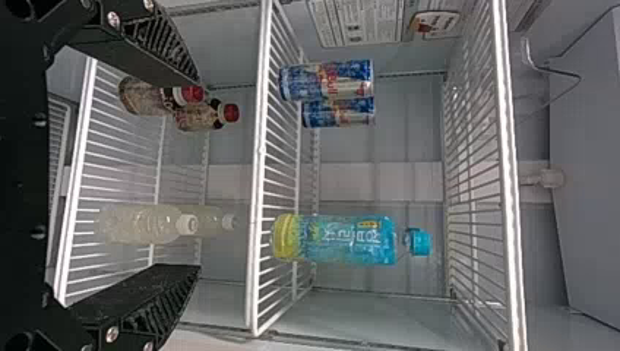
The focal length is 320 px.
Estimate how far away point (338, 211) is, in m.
0.712
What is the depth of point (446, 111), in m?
0.662
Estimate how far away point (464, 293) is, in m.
0.549
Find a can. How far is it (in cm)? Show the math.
Position in the image: (337, 81)
Endpoints: (279, 82), (373, 78)
Span in pixels = sqrt((373 - 279)**2 + (82 - 78)**2) = 94 px
Real span ~ 13.0 cm
Depth = focal length * real span / span in pixels = 320 * 13.0 / 94 = 44.3 cm
